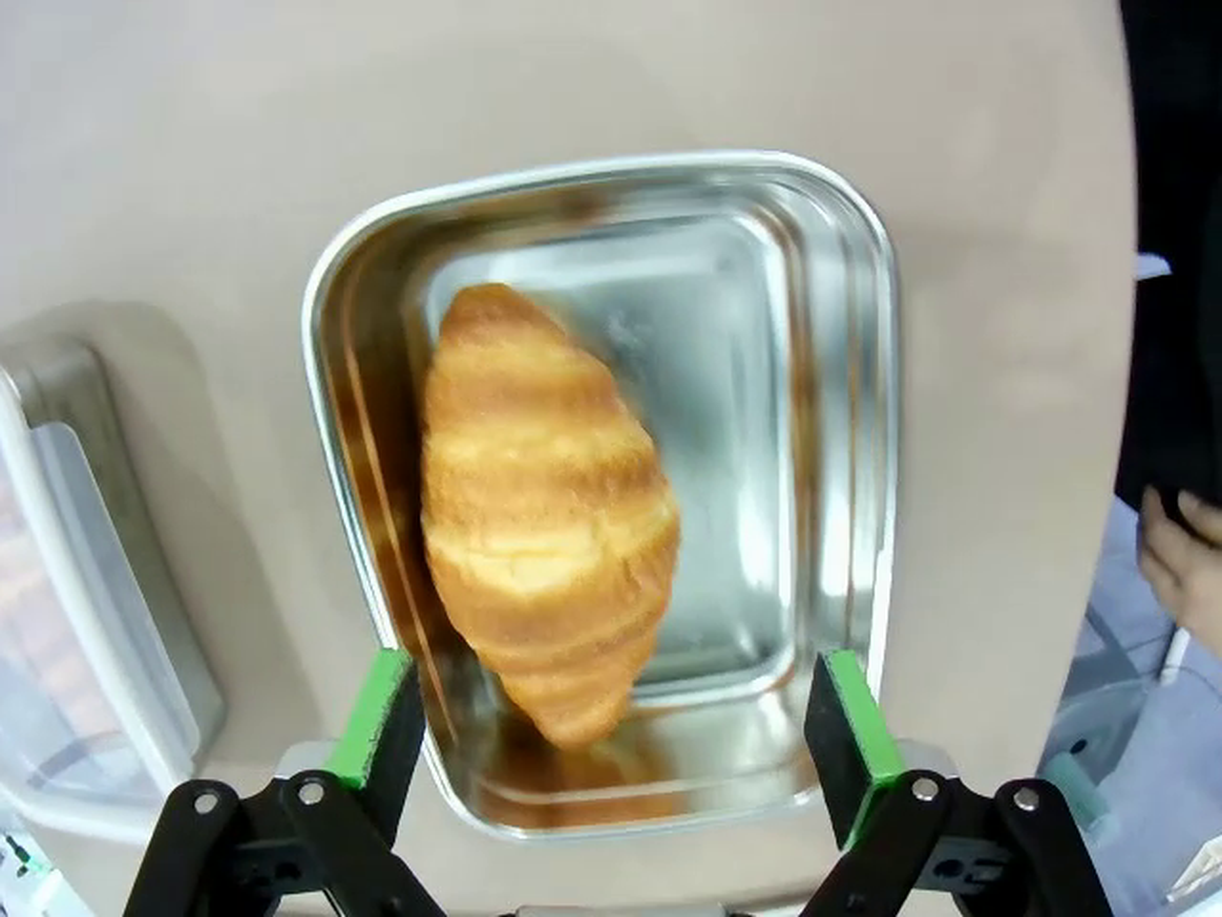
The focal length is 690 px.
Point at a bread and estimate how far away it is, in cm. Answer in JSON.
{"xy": [548, 608], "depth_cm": 16.7}
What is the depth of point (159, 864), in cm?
6.7
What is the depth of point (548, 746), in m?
0.220
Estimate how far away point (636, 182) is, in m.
0.137
